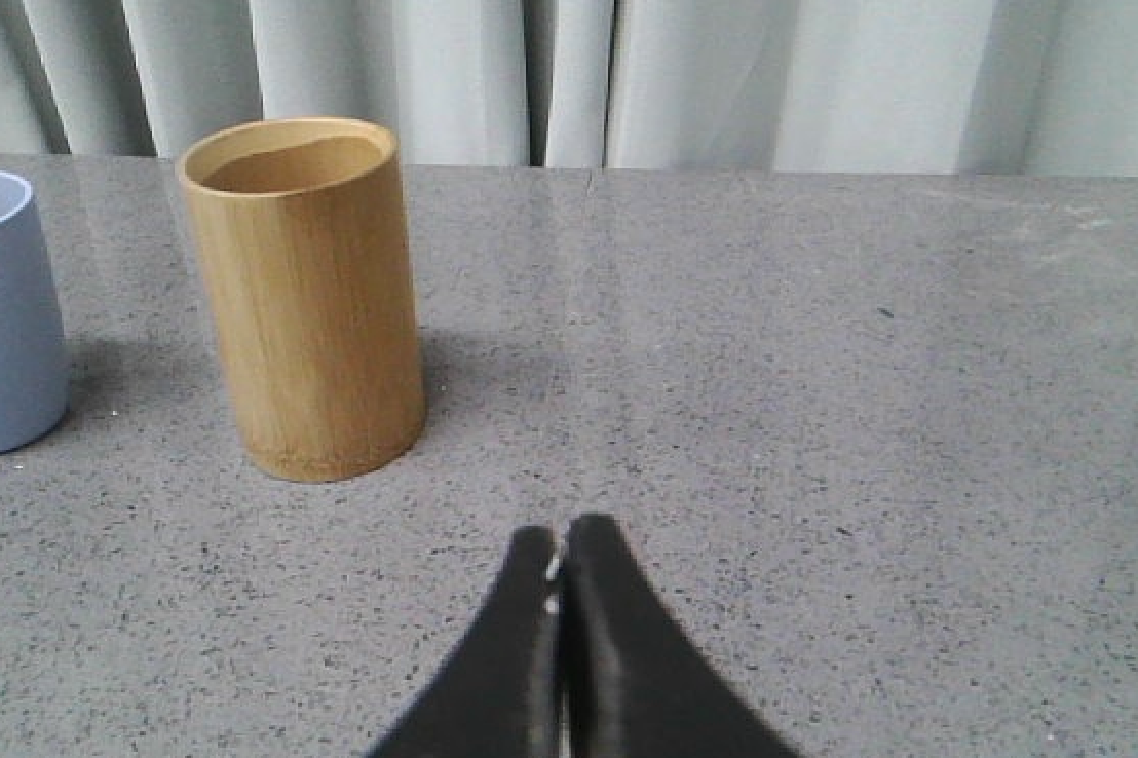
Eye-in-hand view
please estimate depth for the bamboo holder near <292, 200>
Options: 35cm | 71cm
35cm
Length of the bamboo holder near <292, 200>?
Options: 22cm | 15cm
15cm
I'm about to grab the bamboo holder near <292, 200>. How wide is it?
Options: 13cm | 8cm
8cm
